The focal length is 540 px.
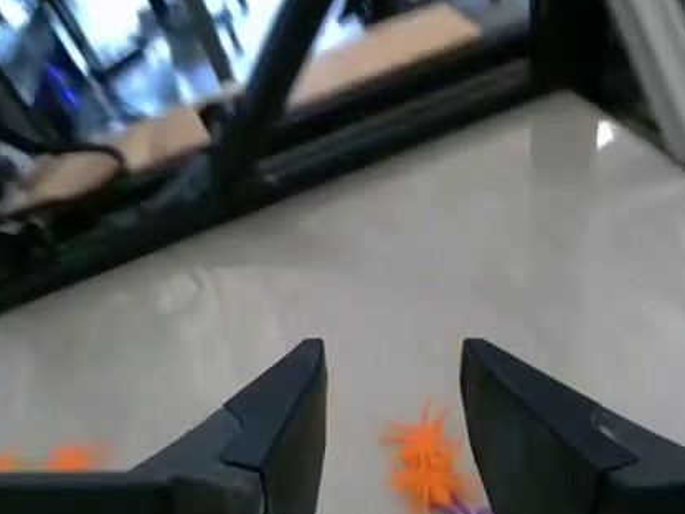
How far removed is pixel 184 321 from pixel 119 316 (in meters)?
0.042

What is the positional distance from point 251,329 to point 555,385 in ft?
0.604

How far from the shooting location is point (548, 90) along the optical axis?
1.019 feet

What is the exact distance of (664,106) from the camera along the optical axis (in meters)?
0.245

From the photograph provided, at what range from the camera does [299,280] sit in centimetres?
26.3

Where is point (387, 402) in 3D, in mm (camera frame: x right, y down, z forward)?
(17, 55, 202)

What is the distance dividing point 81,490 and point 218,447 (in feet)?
0.097

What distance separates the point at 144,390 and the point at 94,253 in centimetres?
10.7

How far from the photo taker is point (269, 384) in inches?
3.29

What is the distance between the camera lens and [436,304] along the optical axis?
0.756ft

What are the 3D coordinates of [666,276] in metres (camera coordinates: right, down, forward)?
(0.128, 0.008, 0.210)

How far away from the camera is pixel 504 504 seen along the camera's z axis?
0.273 feet

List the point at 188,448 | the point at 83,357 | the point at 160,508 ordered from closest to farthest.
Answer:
1. the point at 160,508
2. the point at 188,448
3. the point at 83,357

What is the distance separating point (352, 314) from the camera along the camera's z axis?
0.782 feet

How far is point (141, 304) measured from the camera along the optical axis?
0.927 feet

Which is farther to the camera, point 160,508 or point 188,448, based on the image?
point 188,448

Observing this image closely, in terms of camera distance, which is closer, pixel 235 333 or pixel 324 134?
pixel 235 333
